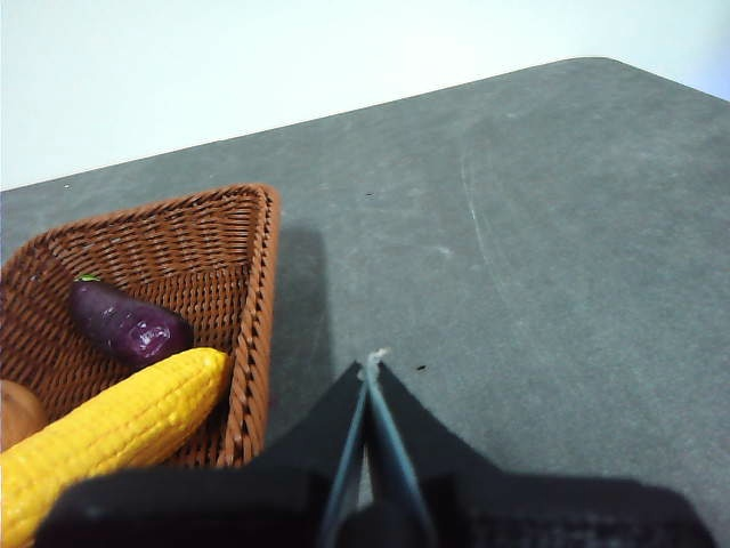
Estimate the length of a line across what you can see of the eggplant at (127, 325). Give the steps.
Real size ≈ 3.4 cm
Opposite edges: (114, 358), (139, 300)
Size in pixels = √((139 - 114)² + (358 - 300)²) = 63 px
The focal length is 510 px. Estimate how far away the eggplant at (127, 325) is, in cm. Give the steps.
Distance from the camera = focal length · real size / size in pixels = 510 · 3.4 / 63 = 27.5 cm
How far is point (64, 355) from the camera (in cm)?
34.4
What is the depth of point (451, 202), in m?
0.451
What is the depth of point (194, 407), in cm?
24.9
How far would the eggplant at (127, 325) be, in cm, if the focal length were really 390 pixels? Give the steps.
Distance from the camera = focal length · real size / size in pixels = 390 · 3.4 / 63 = 21.0 cm
